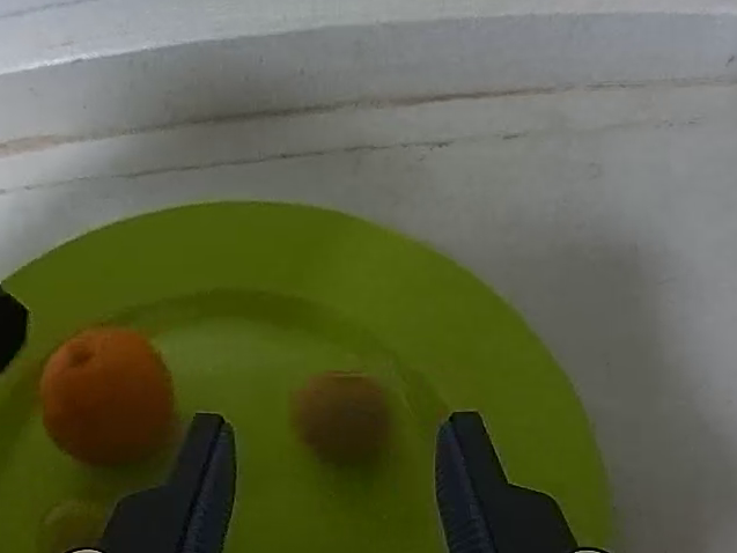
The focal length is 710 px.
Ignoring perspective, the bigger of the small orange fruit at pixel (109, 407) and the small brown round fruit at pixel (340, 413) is the small orange fruit.
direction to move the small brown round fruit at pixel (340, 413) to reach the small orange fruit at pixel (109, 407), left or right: left
